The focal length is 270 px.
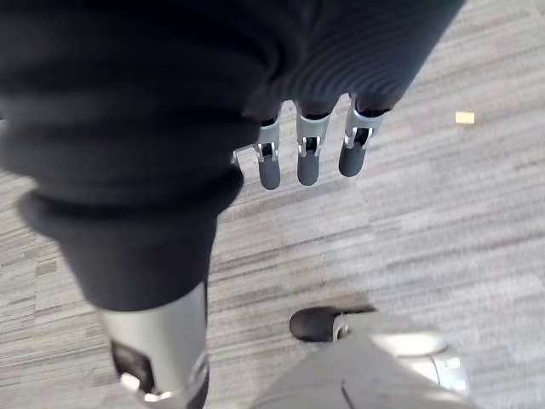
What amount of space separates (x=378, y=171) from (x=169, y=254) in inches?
23.10

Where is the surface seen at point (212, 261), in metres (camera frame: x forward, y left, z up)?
(0.606, 0.107, -0.098)

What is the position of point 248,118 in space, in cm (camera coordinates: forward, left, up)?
(6.6, 0.3, 2.4)

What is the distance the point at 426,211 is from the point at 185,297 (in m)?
0.59

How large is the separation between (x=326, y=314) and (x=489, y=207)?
1.250 ft

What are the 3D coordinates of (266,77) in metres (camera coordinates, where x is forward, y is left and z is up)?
(0.065, -0.002, 0.034)

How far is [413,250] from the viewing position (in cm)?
53.8

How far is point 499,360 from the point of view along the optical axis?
48.3cm

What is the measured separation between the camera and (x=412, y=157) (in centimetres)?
56.6

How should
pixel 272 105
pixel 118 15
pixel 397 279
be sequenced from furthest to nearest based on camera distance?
pixel 397 279 → pixel 272 105 → pixel 118 15

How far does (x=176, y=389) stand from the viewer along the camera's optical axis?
10.6 centimetres

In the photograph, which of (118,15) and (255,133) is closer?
(118,15)

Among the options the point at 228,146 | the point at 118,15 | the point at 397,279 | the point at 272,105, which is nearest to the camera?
the point at 118,15

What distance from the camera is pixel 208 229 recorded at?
7.3cm

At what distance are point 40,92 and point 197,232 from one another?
0.131ft

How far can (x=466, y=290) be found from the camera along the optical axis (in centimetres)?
51.1

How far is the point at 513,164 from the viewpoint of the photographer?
1.736 ft

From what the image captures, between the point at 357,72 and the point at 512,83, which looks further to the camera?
the point at 512,83

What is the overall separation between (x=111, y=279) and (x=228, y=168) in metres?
0.04

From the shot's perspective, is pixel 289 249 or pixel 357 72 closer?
pixel 357 72

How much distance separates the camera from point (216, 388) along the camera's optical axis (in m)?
0.56

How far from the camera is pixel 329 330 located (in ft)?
1.66

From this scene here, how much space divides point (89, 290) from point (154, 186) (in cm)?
3.5
